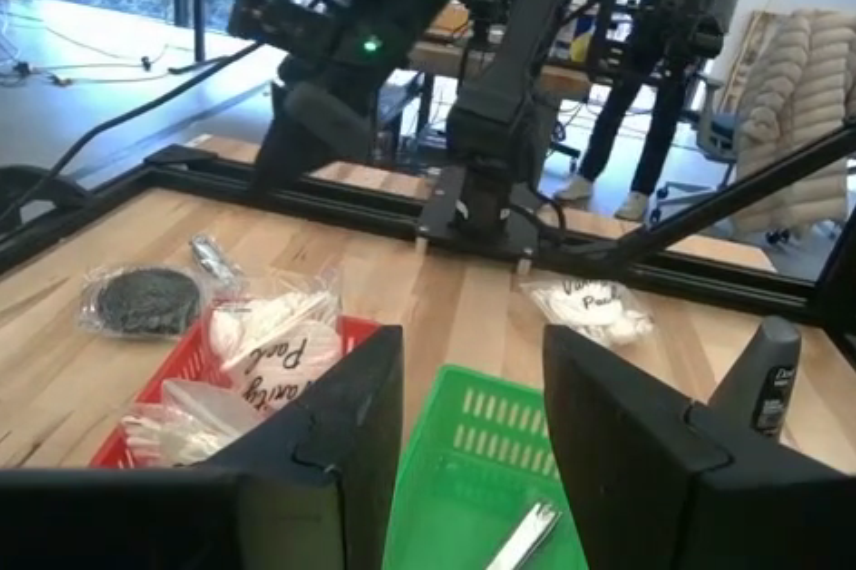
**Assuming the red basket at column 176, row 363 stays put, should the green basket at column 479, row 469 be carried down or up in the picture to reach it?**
up

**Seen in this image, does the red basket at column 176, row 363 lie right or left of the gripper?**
left

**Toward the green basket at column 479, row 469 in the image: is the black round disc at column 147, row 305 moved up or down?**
down

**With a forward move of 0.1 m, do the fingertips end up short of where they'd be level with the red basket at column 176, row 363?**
Yes.

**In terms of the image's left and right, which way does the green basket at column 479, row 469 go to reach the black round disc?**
left

